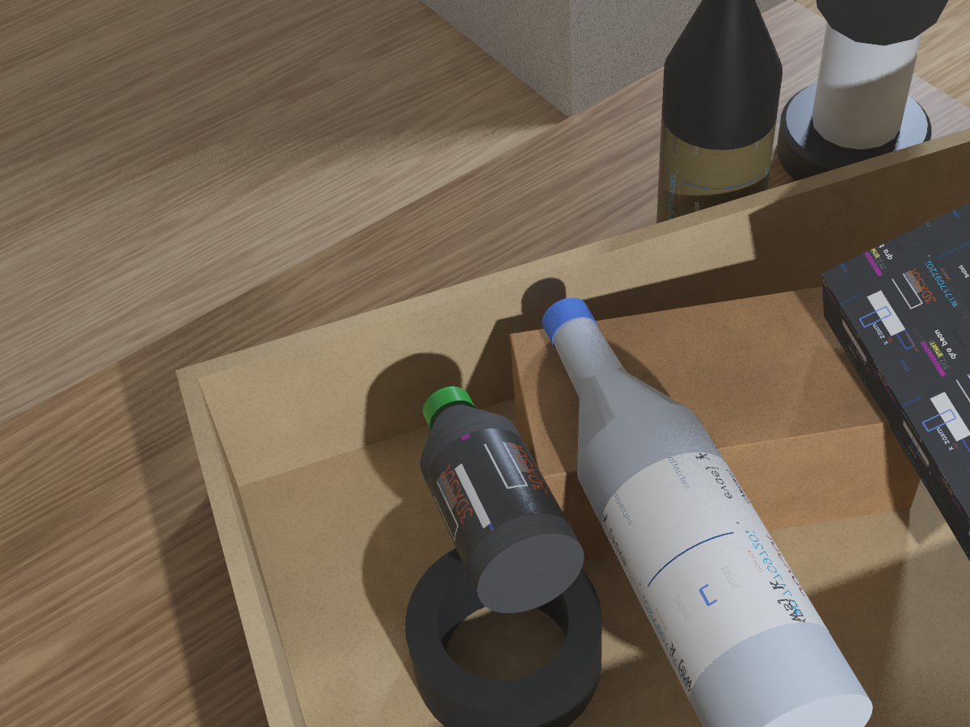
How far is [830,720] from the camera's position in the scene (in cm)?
61.0

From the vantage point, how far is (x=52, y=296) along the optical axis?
6.989ft

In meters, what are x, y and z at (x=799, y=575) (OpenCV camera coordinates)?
(0.196, 0.132, 0.810)

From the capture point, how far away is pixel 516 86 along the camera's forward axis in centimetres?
239.8

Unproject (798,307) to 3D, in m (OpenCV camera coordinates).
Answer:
(0.197, -0.035, 0.820)

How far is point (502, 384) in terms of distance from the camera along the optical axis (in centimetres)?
90.0

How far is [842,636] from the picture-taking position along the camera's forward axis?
78.2cm

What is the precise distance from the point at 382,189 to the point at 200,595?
147.8cm

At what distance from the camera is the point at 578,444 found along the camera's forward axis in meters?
0.73

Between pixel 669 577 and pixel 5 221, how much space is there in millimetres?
1884

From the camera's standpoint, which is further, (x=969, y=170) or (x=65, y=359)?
(x=65, y=359)

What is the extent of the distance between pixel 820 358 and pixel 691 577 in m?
0.21

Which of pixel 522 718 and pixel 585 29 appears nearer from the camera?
pixel 522 718

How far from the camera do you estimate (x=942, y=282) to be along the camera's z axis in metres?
0.73

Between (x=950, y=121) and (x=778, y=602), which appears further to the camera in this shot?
(x=950, y=121)

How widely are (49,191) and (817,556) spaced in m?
1.82

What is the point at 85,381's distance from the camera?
95.6 centimetres
